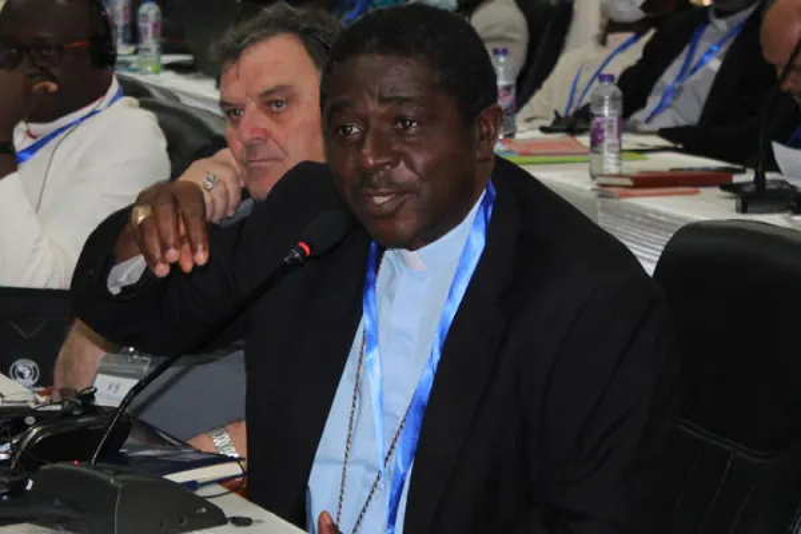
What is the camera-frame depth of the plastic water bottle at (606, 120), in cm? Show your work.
Opposite edges: (607, 73), (605, 175)
True size parallel to the image plane ≈ 25.1 cm
Size in pixels = √((607 - 605)² + (175 - 73)²) = 102 px
Focal length ≈ 2640 px
Depth = focal length · true size / size in pixels = 2640 · 25.1 / 102 = 649.6 cm
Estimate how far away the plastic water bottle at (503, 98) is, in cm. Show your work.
Opposite edges: (501, 47), (510, 137)
True size parallel to the image plane ≈ 28.4 cm
Size in pixels = √((510 - 501)² + (137 - 47)²) = 90 px
Depth = focal length · true size / size in pixels = 2640 · 28.4 / 90 = 833.1 cm
